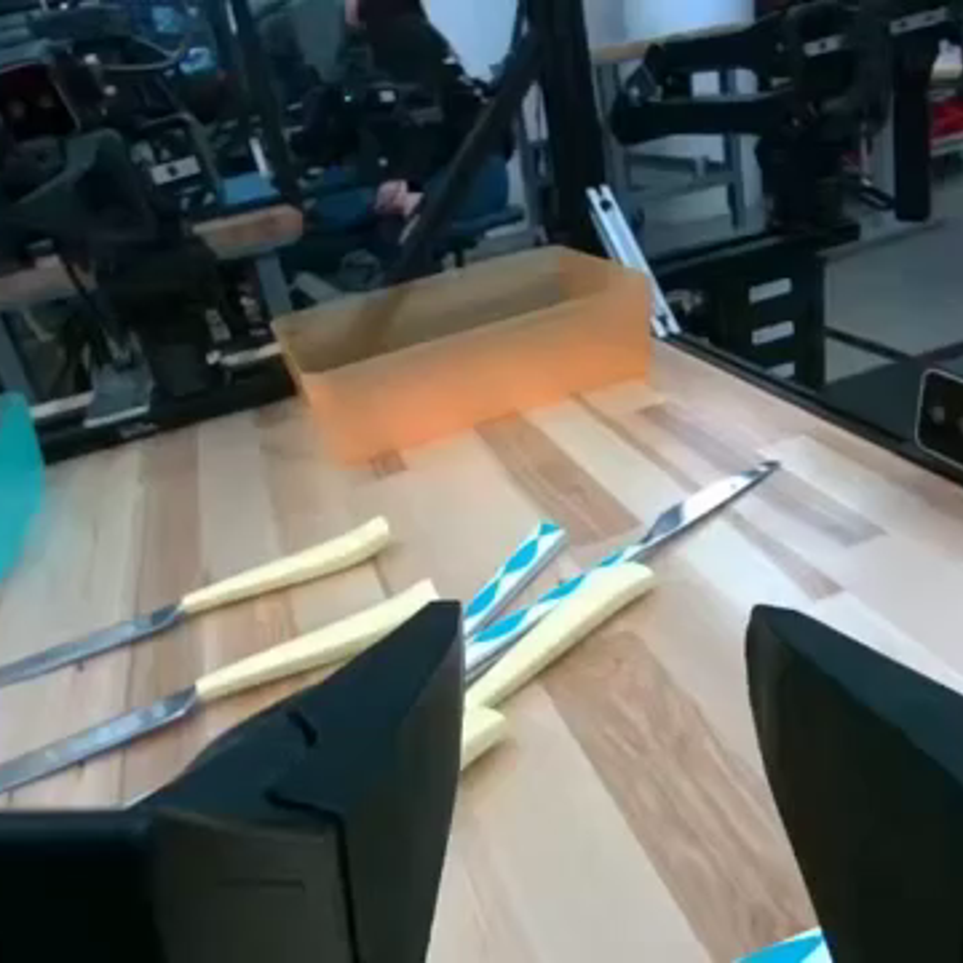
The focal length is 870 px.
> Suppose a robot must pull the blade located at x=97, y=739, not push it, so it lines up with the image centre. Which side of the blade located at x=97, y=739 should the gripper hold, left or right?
right
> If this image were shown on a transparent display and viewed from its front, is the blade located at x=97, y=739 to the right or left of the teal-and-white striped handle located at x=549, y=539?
left
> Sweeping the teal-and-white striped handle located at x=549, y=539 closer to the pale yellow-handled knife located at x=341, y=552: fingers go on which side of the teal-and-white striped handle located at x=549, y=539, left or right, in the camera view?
right
